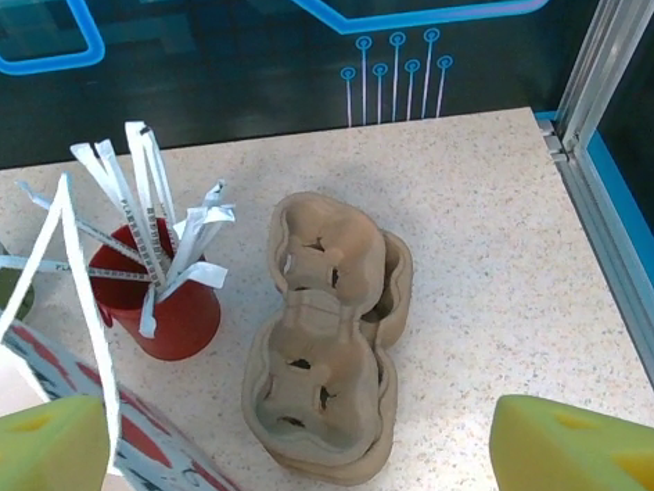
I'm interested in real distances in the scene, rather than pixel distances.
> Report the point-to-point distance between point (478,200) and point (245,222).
26.4 centimetres
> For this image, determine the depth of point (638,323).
54.1 centimetres
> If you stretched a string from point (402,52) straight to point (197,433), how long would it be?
44.9 centimetres
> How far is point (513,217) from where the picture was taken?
60.4 centimetres
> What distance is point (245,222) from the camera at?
62.0 centimetres
